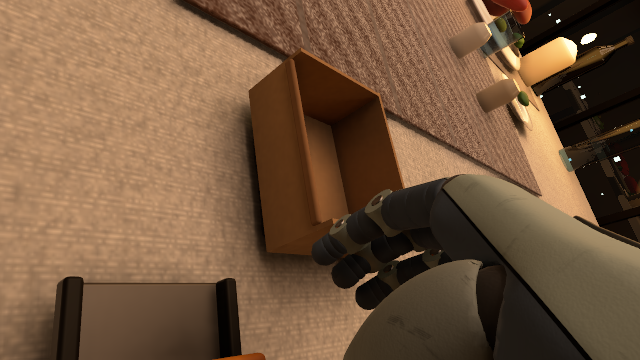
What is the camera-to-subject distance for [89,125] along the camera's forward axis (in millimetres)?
206

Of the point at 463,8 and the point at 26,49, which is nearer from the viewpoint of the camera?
the point at 26,49

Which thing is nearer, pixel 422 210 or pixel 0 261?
pixel 422 210

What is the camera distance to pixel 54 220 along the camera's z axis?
0.581 feet

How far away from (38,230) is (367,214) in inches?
5.51

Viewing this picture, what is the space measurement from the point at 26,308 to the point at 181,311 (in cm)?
5.9

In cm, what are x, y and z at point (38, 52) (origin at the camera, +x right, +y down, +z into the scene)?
(-14.1, -6.4, 20.1)

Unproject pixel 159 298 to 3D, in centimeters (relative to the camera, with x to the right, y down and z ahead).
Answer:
(-7.1, 5.2, 17.7)

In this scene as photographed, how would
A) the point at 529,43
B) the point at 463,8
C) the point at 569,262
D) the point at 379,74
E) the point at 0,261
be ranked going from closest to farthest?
the point at 569,262
the point at 0,261
the point at 379,74
the point at 463,8
the point at 529,43

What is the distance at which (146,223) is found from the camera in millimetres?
208

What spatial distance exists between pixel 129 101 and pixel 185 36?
79 millimetres

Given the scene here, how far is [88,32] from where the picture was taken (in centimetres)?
22.6

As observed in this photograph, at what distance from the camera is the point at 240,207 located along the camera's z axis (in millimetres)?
258

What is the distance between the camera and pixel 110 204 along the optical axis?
0.198 meters

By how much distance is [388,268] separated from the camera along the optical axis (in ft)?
0.570

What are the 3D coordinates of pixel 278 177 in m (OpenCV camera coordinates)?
(-0.026, -0.002, 0.250)

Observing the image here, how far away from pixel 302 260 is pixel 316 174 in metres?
0.067

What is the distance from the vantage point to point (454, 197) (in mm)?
106

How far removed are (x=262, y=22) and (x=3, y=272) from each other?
10.53 inches

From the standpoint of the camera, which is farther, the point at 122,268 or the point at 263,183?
the point at 263,183

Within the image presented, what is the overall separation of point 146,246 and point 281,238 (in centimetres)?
7.4

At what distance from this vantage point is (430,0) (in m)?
0.868

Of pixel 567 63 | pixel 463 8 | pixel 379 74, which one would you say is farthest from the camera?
pixel 567 63
